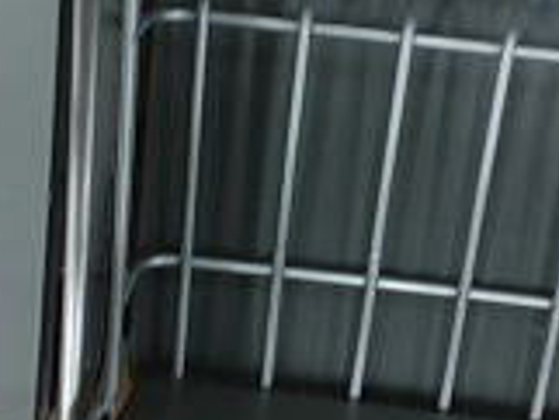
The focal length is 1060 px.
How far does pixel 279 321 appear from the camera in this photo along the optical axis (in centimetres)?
36.3

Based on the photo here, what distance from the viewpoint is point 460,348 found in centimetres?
35.6

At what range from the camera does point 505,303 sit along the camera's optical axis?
0.353 metres

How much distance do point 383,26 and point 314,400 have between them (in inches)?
4.88

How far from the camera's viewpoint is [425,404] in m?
0.367

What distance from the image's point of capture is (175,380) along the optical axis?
0.355m

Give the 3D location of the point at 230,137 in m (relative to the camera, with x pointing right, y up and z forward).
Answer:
(-0.016, 0.024, 0.346)

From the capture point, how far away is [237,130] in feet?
1.131

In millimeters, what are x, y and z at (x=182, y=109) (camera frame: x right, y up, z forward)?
(-31, 32, 340)

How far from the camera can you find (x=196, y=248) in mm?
360

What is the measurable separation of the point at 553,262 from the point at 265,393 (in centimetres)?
10.4

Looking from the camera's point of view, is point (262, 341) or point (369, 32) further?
point (262, 341)

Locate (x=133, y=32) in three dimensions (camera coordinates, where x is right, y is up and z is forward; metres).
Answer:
(-0.040, 0.048, 0.287)

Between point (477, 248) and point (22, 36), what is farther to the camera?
point (477, 248)

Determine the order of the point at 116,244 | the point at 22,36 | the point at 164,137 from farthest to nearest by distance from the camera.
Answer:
the point at 164,137 > the point at 116,244 > the point at 22,36

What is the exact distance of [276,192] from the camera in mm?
352

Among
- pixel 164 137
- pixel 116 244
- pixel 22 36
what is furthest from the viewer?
pixel 164 137

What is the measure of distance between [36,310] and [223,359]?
105 mm

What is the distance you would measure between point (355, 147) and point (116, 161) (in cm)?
8.4

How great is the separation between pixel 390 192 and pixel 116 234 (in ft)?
0.303

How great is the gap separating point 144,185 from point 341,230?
0.067 m

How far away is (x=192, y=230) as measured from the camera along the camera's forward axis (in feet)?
1.137
